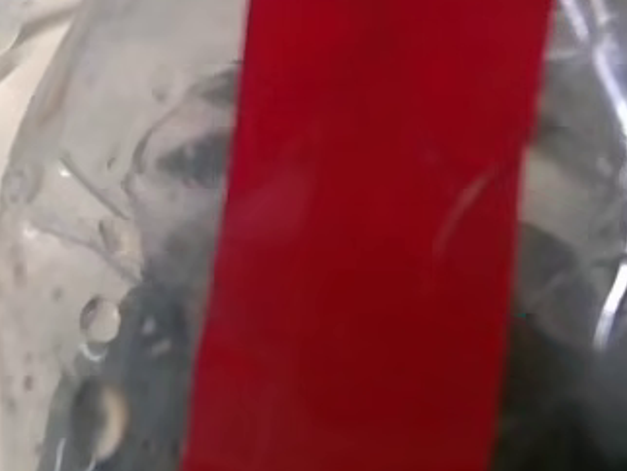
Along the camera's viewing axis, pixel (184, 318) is 0.066 m out.
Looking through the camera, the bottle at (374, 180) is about 0.055 m away.
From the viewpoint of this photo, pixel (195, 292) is 0.066 m away.
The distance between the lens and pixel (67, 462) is 0.070 m.
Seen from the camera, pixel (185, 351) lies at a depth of 0.064 m.
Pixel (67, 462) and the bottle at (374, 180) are 0.039 m apart.
